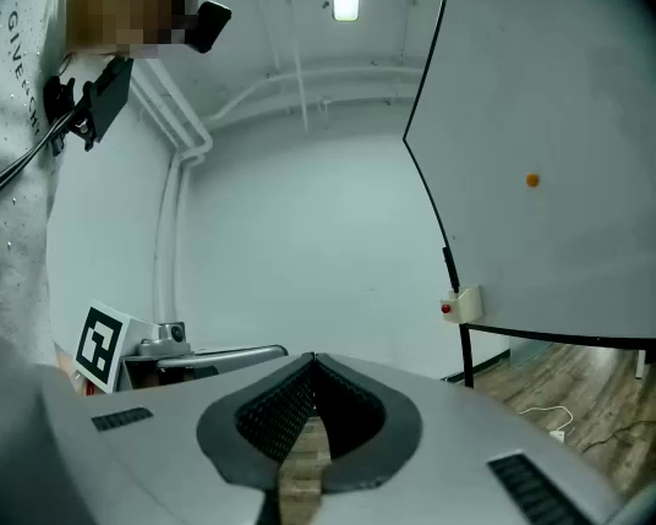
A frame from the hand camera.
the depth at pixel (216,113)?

Depth: 1.64 metres.

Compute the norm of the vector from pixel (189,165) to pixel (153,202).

Looks like 0.71 metres.

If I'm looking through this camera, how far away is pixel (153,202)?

1.54 metres from the camera.

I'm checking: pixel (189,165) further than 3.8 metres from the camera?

No

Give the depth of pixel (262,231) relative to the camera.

About 1.85 metres.

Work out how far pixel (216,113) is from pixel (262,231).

1.66 metres or so.

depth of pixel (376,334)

I'd say 1.73 metres.

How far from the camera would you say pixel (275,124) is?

Its depth is about 2.09 metres.

